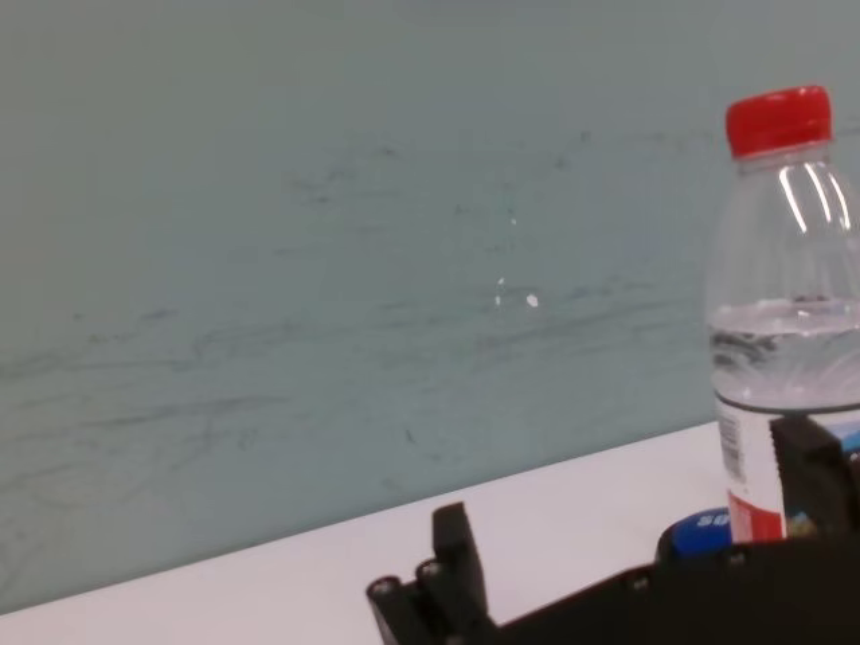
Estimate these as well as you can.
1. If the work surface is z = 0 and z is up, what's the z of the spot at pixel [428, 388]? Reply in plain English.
Relative to the work surface, the height of the spot at pixel [428, 388] is 76 millimetres.
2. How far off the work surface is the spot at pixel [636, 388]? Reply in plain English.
Measured up from the work surface, the spot at pixel [636, 388] is at 39 millimetres.
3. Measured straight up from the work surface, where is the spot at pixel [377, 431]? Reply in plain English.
Measured up from the work surface, the spot at pixel [377, 431] is at 54 millimetres.
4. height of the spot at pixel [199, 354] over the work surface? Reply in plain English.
Measured up from the work surface, the spot at pixel [199, 354] is at 131 millimetres.
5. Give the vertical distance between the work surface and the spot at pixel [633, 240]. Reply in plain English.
Measured up from the work surface, the spot at pixel [633, 240] is at 151 millimetres.
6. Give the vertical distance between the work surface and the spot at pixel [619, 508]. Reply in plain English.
The spot at pixel [619, 508] is 0 millimetres above the work surface.
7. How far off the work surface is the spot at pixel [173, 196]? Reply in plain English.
Relative to the work surface, the height of the spot at pixel [173, 196] is 229 millimetres.
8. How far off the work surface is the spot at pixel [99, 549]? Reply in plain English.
Relative to the work surface, the height of the spot at pixel [99, 549] is 22 millimetres.
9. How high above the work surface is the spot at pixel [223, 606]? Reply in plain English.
The spot at pixel [223, 606] is 0 millimetres above the work surface.
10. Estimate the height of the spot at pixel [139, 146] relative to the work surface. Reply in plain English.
The spot at pixel [139, 146] is 261 millimetres above the work surface.
